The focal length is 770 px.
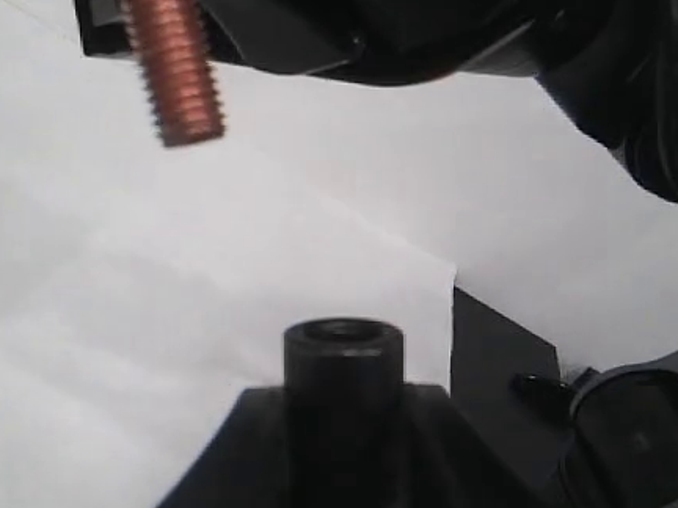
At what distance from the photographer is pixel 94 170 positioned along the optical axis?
21.95 inches

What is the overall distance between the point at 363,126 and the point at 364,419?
0.565 metres

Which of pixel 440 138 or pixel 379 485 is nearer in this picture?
pixel 379 485

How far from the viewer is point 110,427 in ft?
1.328

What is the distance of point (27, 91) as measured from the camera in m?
0.587

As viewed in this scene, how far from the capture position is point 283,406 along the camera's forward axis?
108 mm

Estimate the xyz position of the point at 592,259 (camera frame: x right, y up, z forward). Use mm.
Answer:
(221, -5, 680)

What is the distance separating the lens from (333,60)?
18.3cm

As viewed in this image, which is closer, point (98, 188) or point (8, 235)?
point (8, 235)

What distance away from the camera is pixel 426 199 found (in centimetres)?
68.0

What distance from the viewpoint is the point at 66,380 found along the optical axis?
412 mm

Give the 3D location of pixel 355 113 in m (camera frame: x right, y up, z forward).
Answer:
(0.014, 0.119, 0.650)

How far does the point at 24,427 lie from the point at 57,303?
0.292ft

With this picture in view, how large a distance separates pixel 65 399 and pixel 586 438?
26.5cm

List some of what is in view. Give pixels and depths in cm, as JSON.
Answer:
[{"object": "black sleeve", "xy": [344, 447], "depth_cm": 10.6}]

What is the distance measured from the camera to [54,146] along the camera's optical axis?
0.555 metres

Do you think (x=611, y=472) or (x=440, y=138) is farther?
(x=440, y=138)

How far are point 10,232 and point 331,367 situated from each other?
0.416 m
